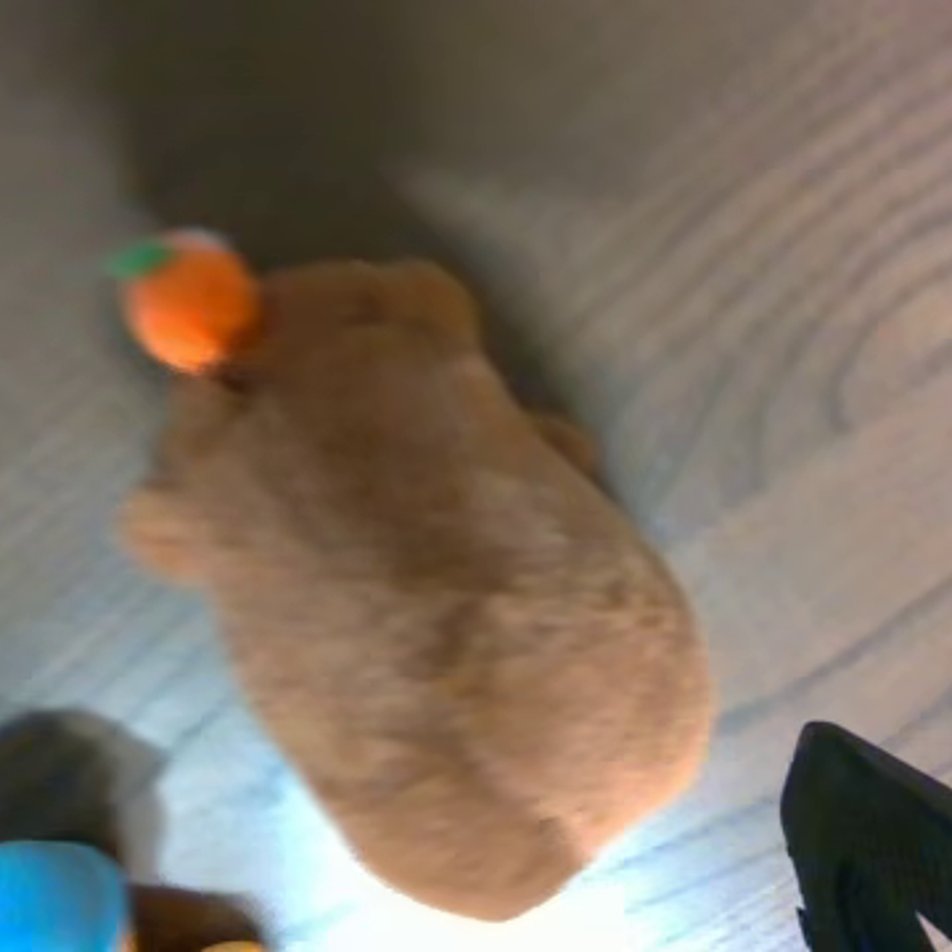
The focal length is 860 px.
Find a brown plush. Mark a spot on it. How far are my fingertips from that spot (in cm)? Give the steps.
Where the fingertips would meet: at (360, 787), depth ≈ 9.5 cm
Brown plush: at (466, 651), depth ≈ 11.6 cm
Ahead = object depth - fingertip depth = 11.6 - 9.5 = 2.1 cm
Right of the fingertips ≈ 1.4 cm
Down from the fingertips ≈ -1.1 cm
Distance = sqrt(ahead^2 + right^2 + down^2) = sqrt(2.1^2 + 1.4^2 + (-1.1)^2) = 2.8 cm
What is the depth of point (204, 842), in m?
0.211
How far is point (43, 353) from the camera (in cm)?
18.6
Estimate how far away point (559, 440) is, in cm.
18.3
